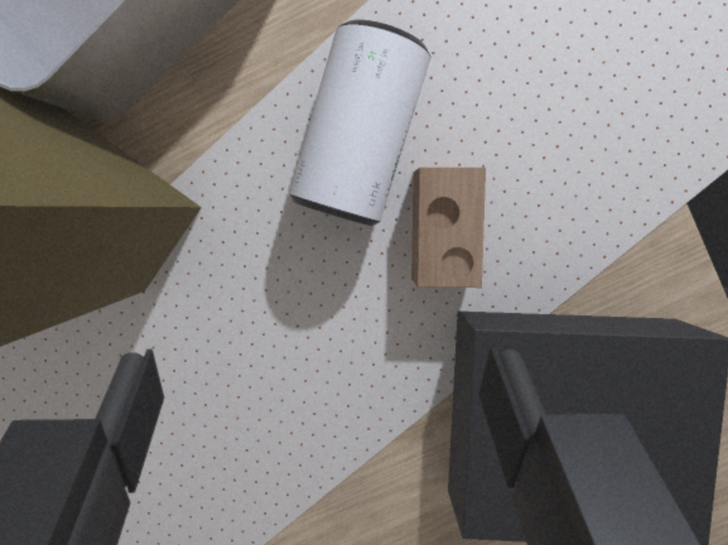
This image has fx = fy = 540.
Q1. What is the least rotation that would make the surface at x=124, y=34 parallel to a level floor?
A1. 90°

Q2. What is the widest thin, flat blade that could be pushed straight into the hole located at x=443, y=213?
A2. 0.022 m

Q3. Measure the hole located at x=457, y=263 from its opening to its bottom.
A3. 0.005 m

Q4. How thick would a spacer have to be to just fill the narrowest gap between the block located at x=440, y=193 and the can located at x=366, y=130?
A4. 0.014 m

